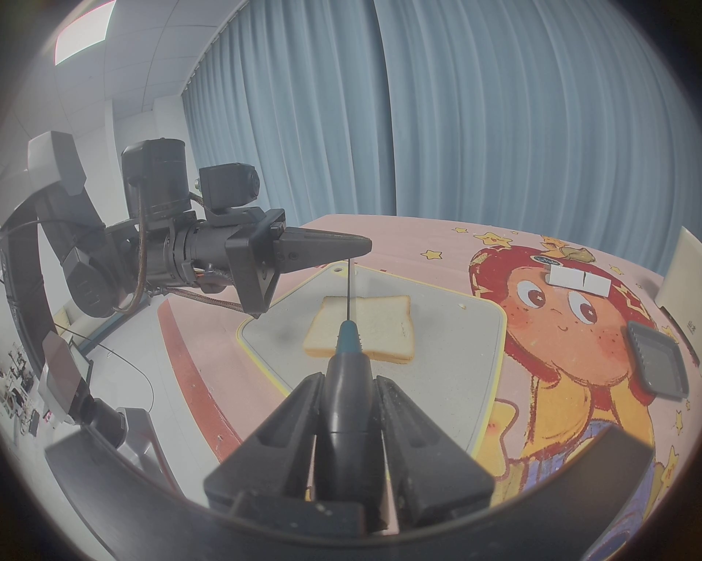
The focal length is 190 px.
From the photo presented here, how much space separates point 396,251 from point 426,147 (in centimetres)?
78.8

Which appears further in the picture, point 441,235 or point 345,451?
point 441,235

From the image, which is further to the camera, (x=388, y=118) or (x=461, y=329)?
(x=388, y=118)

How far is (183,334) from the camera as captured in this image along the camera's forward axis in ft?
0.705

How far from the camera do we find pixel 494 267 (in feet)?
0.826

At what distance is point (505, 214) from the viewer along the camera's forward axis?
0.724 meters

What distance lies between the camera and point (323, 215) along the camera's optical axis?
1404 mm

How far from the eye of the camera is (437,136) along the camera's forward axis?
0.706m

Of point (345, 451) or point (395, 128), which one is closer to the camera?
point (345, 451)

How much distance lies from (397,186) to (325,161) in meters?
0.552

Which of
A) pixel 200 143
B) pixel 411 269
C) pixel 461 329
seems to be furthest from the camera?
pixel 200 143

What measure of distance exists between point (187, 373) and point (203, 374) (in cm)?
2.7

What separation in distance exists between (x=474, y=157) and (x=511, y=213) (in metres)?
0.319

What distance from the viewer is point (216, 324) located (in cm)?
22.7

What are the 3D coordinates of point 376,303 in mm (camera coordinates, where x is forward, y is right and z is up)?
(203, 27, -25)

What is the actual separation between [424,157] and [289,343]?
1005 millimetres

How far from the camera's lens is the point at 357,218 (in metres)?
0.570

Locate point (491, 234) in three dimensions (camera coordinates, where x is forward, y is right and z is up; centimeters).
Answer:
(36.2, 31.6, 10.4)

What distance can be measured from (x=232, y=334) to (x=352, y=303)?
153mm

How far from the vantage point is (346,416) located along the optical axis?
2.43 inches

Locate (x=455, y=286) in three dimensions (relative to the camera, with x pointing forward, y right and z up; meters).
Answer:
(0.229, 0.135, -0.008)

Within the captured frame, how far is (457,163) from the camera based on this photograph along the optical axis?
0.759 meters

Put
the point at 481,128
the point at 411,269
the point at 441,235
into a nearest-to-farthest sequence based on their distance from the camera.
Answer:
the point at 411,269, the point at 441,235, the point at 481,128
